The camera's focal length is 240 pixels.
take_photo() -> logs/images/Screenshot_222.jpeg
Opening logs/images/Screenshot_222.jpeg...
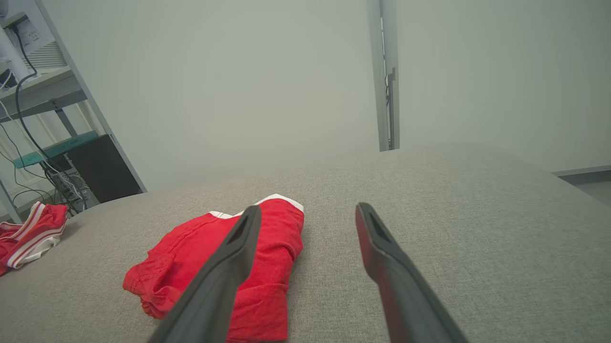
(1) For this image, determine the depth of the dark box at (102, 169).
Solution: approx. 1.486 metres
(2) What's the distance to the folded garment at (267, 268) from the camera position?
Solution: approx. 0.210 metres
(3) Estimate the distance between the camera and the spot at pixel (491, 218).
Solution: approx. 0.264 metres
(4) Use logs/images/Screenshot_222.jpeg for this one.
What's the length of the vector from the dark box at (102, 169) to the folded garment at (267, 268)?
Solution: approx. 1.817 metres
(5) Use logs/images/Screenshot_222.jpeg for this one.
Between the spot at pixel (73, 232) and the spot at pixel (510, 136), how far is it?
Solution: approx. 1.213 metres
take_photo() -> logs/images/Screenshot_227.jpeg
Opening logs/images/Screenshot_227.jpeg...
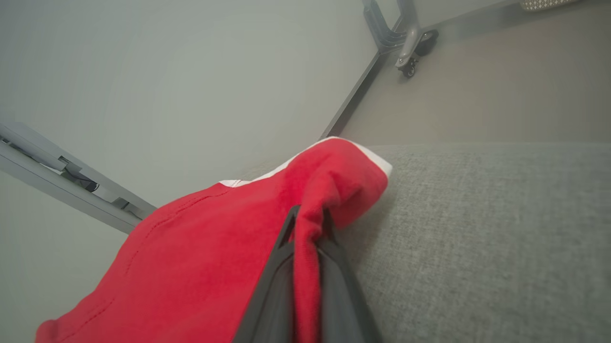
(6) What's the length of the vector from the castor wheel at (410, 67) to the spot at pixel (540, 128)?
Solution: approx. 0.523 metres
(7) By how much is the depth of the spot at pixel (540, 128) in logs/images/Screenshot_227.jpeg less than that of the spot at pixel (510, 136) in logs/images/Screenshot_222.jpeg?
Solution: 0.288 metres
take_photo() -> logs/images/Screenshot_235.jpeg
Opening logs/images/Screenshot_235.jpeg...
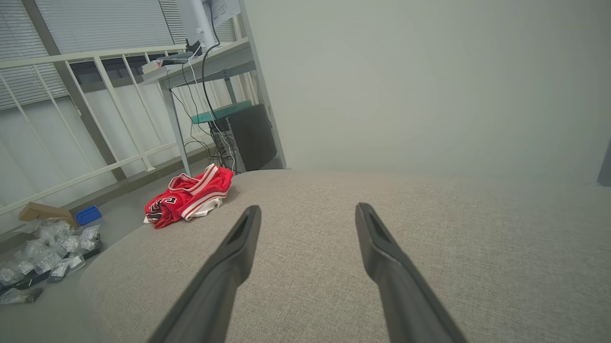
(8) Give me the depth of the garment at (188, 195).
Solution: approx. 0.510 metres
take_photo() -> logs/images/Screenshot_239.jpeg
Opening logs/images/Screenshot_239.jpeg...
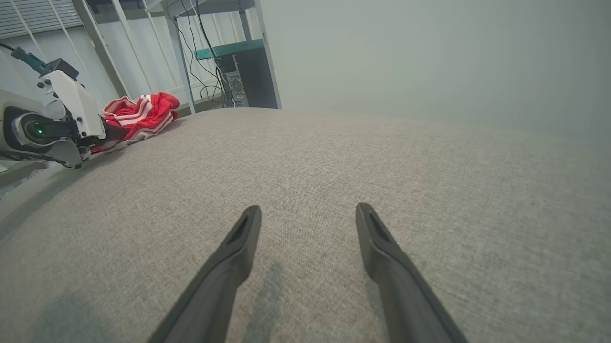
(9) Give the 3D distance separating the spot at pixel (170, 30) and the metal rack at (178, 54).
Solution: approx. 0.126 metres
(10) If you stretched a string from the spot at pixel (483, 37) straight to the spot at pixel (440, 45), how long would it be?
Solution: approx. 0.072 metres
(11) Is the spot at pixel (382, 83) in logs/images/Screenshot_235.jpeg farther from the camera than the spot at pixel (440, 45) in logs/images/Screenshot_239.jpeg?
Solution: yep
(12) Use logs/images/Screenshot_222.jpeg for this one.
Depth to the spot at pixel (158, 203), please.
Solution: approx. 0.501 metres
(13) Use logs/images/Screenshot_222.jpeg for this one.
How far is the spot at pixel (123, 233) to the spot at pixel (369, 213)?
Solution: approx. 0.472 metres
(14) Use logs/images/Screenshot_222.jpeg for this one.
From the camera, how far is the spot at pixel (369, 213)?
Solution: approx. 0.099 metres
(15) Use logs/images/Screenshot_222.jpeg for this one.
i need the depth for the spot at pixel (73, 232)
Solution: approx. 0.474 metres
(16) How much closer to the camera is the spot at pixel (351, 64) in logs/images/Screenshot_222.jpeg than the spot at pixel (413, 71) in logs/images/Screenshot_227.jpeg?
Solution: 0.170 metres
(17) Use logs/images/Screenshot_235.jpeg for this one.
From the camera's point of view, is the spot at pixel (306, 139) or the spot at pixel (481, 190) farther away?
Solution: the spot at pixel (306, 139)
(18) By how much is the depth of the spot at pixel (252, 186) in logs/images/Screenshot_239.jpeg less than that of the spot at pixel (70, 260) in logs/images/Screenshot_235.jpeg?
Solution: 1.032 metres
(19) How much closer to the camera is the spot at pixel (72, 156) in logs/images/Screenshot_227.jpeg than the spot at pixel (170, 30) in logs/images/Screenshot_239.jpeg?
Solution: 0.963 metres
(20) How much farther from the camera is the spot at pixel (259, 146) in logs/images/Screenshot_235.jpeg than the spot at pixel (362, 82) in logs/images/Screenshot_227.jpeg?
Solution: 0.925 metres
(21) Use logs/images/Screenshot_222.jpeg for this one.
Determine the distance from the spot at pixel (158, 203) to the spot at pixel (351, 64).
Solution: approx. 0.633 metres
